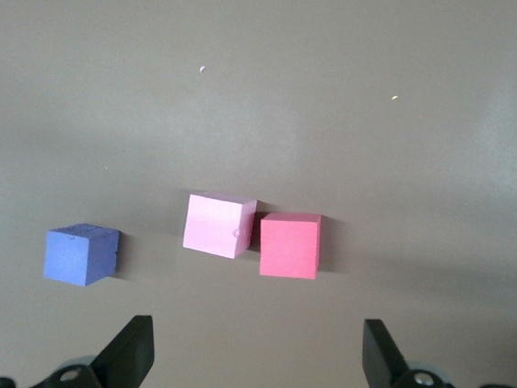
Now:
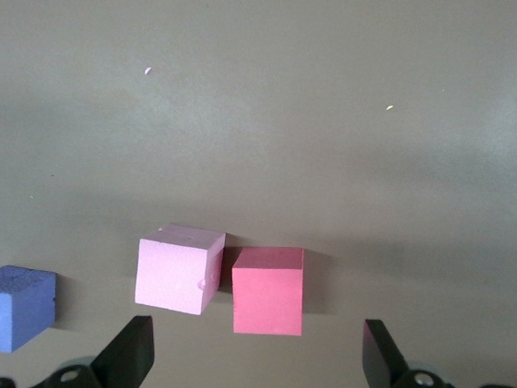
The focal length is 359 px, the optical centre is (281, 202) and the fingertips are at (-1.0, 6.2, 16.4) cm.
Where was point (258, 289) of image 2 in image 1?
[281, 239]
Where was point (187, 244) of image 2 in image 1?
[226, 200]
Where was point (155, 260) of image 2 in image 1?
[200, 211]
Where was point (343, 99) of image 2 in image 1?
[356, 91]
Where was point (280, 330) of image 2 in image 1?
[298, 274]
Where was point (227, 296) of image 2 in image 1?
[256, 251]
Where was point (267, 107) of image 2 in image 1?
[295, 97]
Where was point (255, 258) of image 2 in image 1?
[280, 216]
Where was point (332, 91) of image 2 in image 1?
[347, 85]
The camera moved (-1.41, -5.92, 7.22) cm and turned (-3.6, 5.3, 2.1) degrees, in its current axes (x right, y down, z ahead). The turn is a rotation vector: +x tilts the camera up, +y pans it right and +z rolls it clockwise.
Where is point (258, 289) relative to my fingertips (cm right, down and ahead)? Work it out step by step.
In image 1: (281, 239)
Lens distortion: small
Without the rotation = (281, 239) rotated by (3.6, -5.3, -2.1) degrees = (249, 217)
Shift in y = 217 - 289 = -72 px
Pixels from centre = 217 - 202 = 15 px
Depth = (focal length * move down - pixels from centre * move ahead) / shift = (359 * (-5.92) - 15 * 7.22) / (-72) = (-2125.28 - 108.3) / (-72) = -2233.58 / (-72) = 31.0 cm
Right of the camera = (x - centre x) * depth / focal length = (258 - 281) * 31.0 / 359 = -2.0 cm
Down from the camera = (y - centre y) * depth / focal length = (289 - 202) * 31.0 / 359 = 7.5 cm
From the fingertips = (right, down, depth) - fingertips = (-2.0, 7.5, 31.0) - (-1.0, 6.2, 16.4) = (-1.0, 1.3, 14.6) cm
Is that point where the fingertips would close? no
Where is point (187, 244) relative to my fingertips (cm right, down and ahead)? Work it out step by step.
In image 1: (226, 200)
Lens distortion: small
Without the rotation = (226, 200) rotated by (3.6, -5.3, -2.1) degrees = (191, 180)
Shift in y = 180 - 244 = -64 px
Pixels from centre = 180 - 202 = -22 px
Depth = (focal length * move down - pixels from centre * move ahead) / shift = (359 * (-5.92) - (-22) * 7.22) / (-64) = (-2125.28 - (-158.84)) / (-64) = -1966.44 / (-64) = 30.7 cm
Right of the camera = (x - centre x) * depth / focal length = (187 - 281) * 30.7 / 359 = -8.0 cm
Down from the camera = (y - centre y) * depth / focal length = (244 - 202) * 30.7 / 359 = 3.6 cm
From the fingertips = (right, down, depth) - fingertips = (-8.0, 3.6, 30.7) - (-1.0, 6.2, 16.4) = (-7.0, -2.6, 14.3) cm
Is that point where the fingertips would close? no
